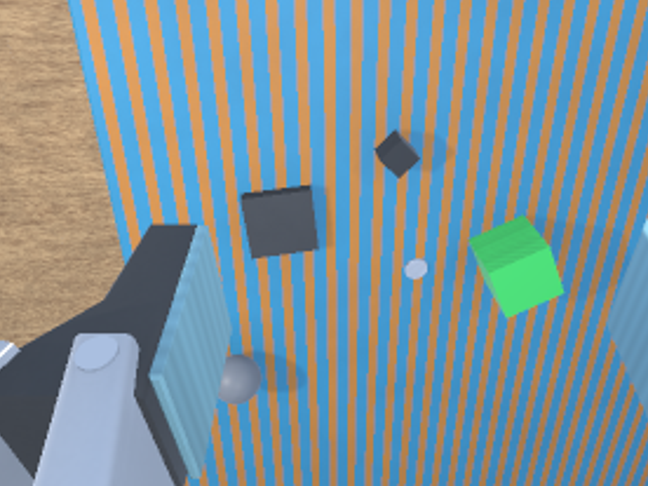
(1) please estimate depth for the coin seen at [416, 268]
(in inches) Answer in JSON.
Solution: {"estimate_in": 18.4}
(2) please estimate depth for the block seen at [517, 266]
(in inches) Answer in JSON.
Solution: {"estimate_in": 16.5}
(3) please estimate depth for the cube seen at [397, 153]
(in inches) Answer in JSON.
Solution: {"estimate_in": 15.4}
(4) please estimate depth for the tile seen at [280, 221]
(in inches) Answer in JSON.
Solution: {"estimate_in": 16.7}
(5) please estimate depth for the spot at pixel [297, 451]
(in inches) Answer in JSON.
Solution: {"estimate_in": 22.5}
(6) please estimate depth for the spot at pixel [59, 172]
(in inches) Answer in JSON.
Solution: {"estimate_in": 53.1}
